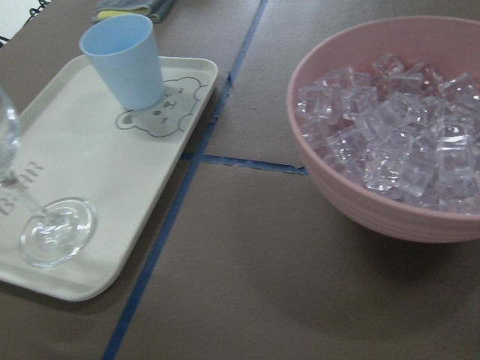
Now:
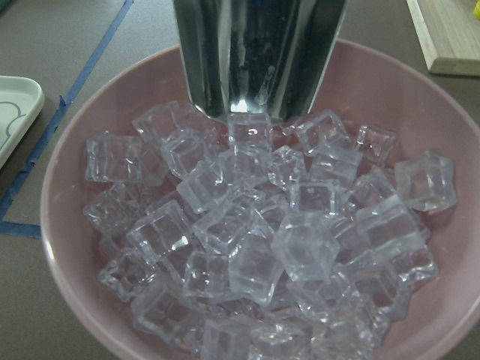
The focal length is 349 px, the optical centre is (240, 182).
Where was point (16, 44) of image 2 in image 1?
[182, 35]
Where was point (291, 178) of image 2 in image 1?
[437, 119]
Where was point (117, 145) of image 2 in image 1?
[316, 92]
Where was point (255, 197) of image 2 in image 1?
[409, 130]
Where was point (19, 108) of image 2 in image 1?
[199, 81]
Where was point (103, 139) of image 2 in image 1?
[309, 87]
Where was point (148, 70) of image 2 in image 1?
[336, 42]
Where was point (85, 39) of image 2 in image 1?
[235, 31]
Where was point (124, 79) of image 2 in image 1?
[322, 47]
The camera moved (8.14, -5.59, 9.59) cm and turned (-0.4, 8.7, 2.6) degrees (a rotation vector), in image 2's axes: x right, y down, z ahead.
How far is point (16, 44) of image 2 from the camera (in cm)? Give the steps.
Match in image 1: (182, 35)
Lens distortion: small
Corrected for the turn = (182, 35) rotated by (0.4, -8.7, -2.6) degrees = (118, 30)
Parallax in x = 118 − 16 = 102 px
Pixels from centre = 118 − 240 = -122 px
Depth = (focal length × move right − pixels from centre × move ahead) ÷ parallax = (349 × 8.14 − (-122) × 9.59) ÷ 102 = (2840.86 − (-1169.98)) ÷ 102 = 4010.84 ÷ 102 = 39.3 cm
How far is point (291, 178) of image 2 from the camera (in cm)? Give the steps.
Match in image 1: (437, 119)
Lens distortion: small
Corrected for the turn = (437, 119) rotated by (0.4, -8.7, -2.6) degrees = (370, 114)
Parallax in x = 370 − 291 = 79 px
Pixels from centre = 370 − 240 = 130 px
Depth = (focal length × move right − pixels from centre × move ahead) ÷ parallax = (349 × 8.14 − 130 × 9.59) ÷ 79 = (2840.86 − 1246.7) ÷ 79 = 1594.16 ÷ 79 = 20.2 cm
